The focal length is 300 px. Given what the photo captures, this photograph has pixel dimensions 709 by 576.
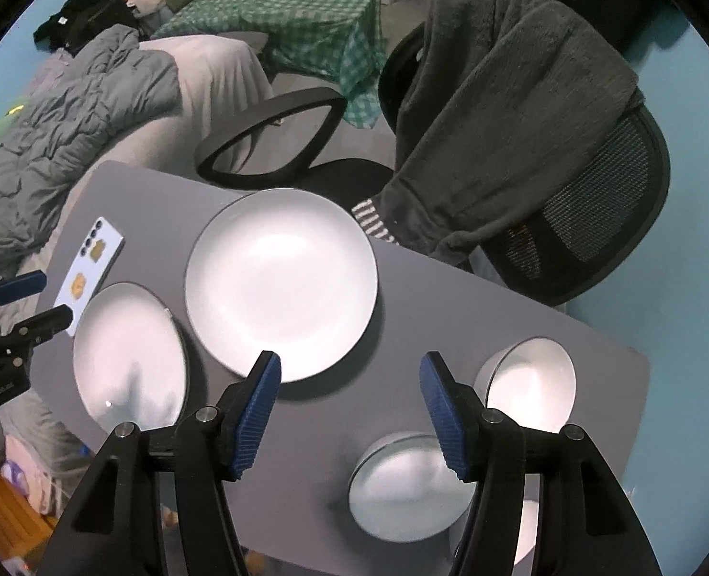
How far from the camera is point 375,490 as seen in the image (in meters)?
0.24

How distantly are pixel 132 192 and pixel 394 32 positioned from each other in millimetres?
1875

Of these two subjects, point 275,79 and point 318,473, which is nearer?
point 318,473

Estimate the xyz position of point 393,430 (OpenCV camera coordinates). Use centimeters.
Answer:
(3.8, 13.6, 25.9)

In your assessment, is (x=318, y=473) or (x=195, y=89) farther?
(x=195, y=89)

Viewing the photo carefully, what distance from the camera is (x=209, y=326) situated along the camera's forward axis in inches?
9.42

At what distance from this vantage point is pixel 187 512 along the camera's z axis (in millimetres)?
41

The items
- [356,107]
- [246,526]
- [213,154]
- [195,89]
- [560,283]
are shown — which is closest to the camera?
[246,526]

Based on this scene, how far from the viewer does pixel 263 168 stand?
105.2 cm

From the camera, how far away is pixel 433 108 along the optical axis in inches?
14.55

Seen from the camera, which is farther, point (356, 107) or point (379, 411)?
point (356, 107)

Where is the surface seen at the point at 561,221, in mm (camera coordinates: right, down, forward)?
(274, -87, 315)

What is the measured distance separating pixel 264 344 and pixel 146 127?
0.78m

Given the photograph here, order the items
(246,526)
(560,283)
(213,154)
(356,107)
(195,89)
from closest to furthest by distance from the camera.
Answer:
1. (246,526)
2. (560,283)
3. (213,154)
4. (195,89)
5. (356,107)

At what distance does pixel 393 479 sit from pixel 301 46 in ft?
4.97

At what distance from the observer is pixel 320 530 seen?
0.23 metres

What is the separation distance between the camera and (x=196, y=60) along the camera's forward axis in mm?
641

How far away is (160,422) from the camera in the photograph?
22.8 cm

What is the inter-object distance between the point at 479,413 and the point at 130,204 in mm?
413

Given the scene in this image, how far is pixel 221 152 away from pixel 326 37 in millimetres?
1029

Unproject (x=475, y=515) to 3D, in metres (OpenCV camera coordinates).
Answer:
(0.026, 0.049, 0.045)

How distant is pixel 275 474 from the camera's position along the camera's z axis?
0.791ft

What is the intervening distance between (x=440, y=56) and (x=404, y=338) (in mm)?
360
